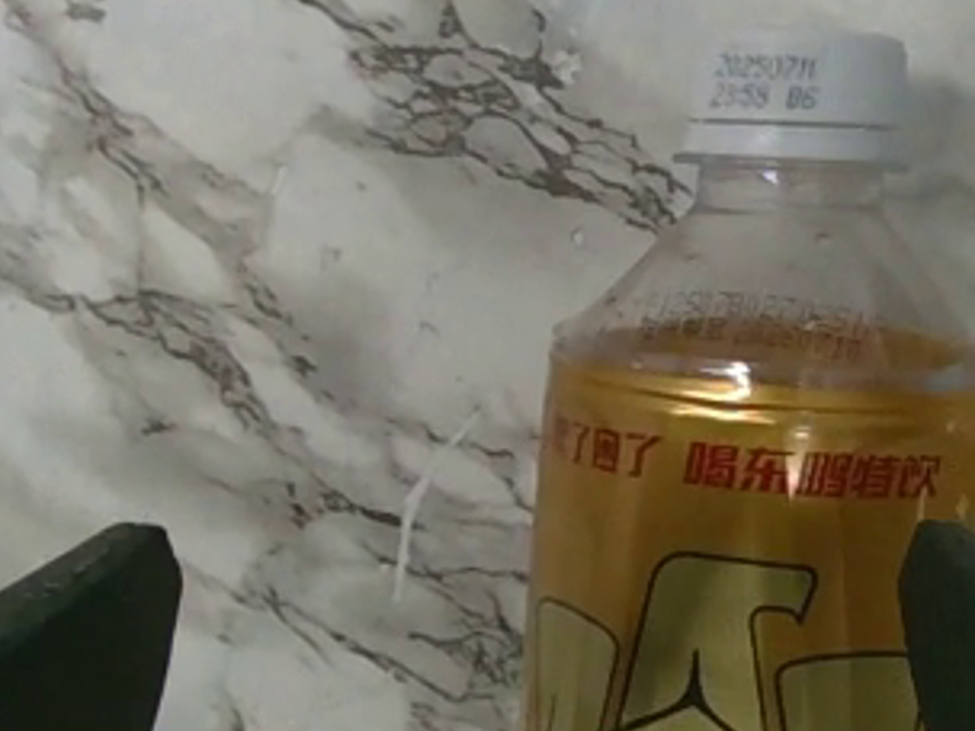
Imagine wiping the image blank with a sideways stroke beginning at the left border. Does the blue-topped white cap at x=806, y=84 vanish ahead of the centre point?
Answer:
no
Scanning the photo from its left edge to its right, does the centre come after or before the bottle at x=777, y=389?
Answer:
before
